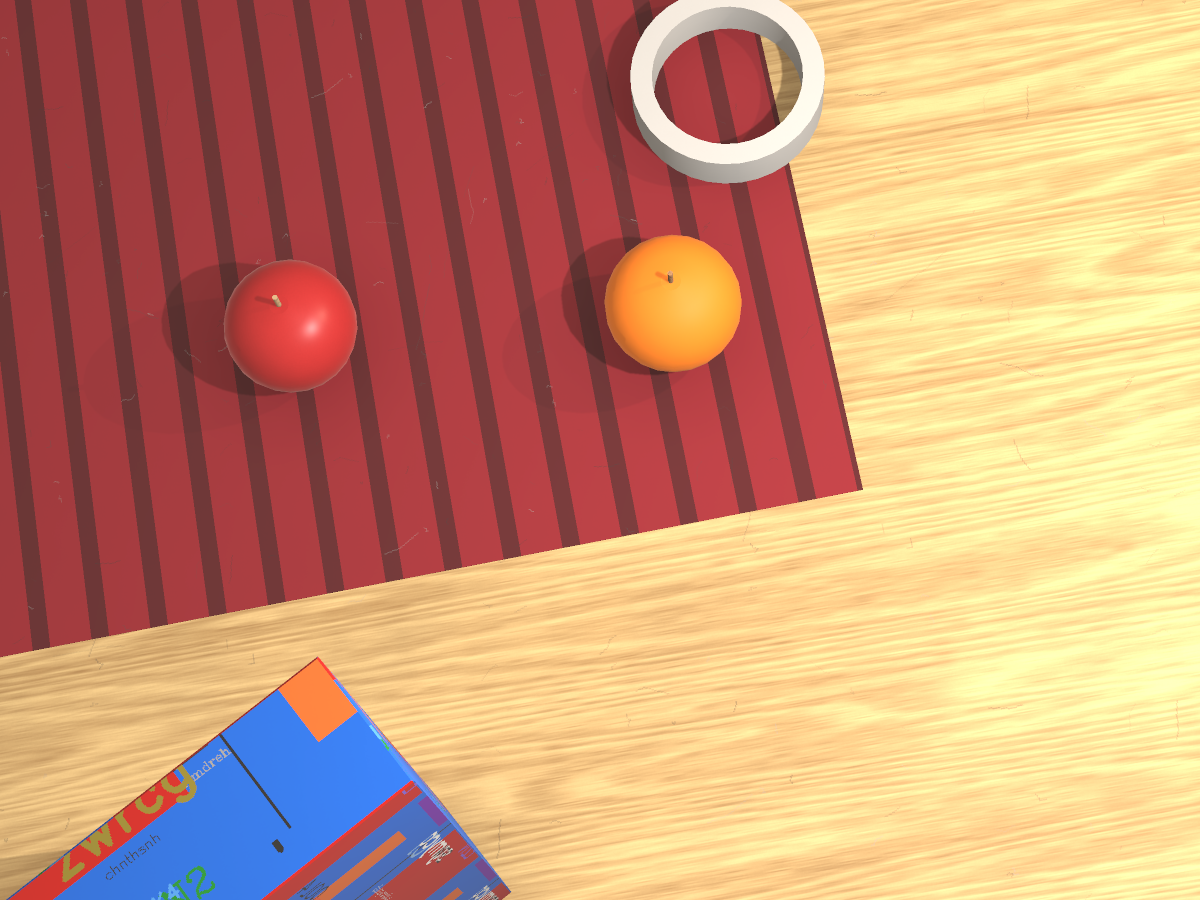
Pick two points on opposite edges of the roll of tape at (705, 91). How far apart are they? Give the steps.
True span: about 9.6 cm
Edges: (631, 91), (823, 91)
Span in pixels = 823 - 631 = 192 px
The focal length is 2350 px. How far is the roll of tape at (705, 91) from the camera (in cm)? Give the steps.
Depth = focal length * true span / span in pixels = 2350 * 9.6 / 192 = 117.5 cm
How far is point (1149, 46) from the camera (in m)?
1.201
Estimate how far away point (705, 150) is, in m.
1.174
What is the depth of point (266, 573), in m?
1.149
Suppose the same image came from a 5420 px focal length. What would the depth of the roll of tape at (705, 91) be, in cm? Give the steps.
Depth = focal length * true span / span in pixels = 5420 * 9.6 / 192 = 271.0 cm
